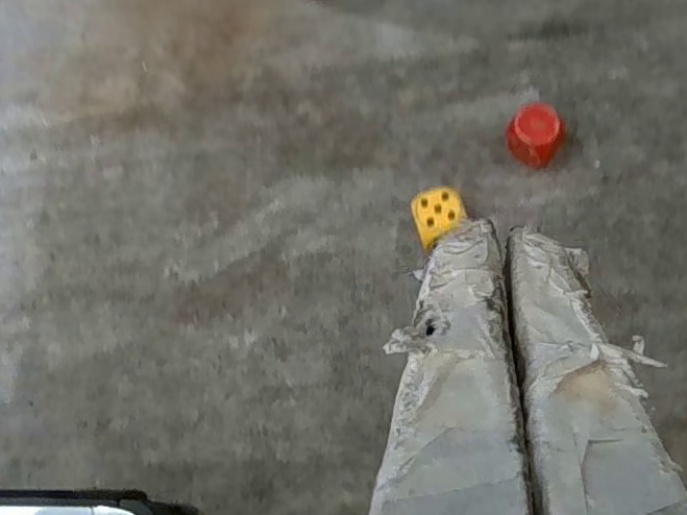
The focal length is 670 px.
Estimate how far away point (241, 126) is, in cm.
76.9
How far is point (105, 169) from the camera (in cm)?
76.4
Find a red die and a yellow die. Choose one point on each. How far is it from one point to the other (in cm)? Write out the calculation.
Red die: pixel (535, 133), depth: about 68.9 cm
Yellow die: pixel (437, 213), depth: about 66.8 cm
Gap in the image plane: about 13.1 cm
Depth gap = 68.9 - 66.8 = 2.1 cm
Straight-line distance = sqrt(gap in the image plane^2 + depth gap^2) = sqrt(13.1^2 + 2.1^2) = 13.3 cm
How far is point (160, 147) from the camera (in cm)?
76.8
